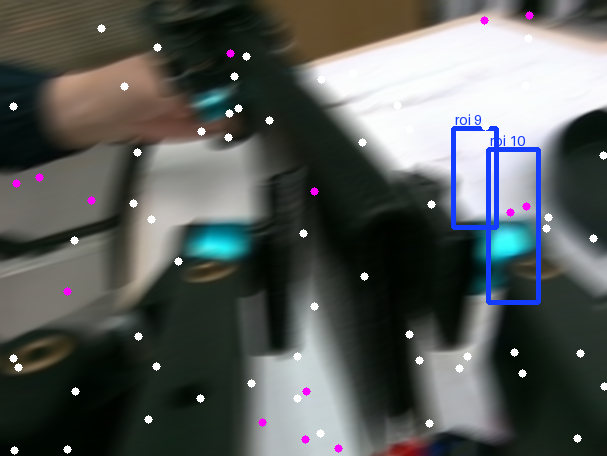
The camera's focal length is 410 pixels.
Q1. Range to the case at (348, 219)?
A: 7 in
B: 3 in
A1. B

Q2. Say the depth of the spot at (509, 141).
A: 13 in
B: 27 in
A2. A

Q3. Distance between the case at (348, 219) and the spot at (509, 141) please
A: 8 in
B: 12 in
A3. B

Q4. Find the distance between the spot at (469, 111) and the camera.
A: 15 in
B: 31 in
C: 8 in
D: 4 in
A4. A

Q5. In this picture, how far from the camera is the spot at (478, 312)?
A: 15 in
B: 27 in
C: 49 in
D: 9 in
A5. D

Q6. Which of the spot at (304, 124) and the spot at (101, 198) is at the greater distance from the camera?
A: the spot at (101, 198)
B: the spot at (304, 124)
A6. A

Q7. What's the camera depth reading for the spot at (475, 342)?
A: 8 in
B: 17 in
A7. A

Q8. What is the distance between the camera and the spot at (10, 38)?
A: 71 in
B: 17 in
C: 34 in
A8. A

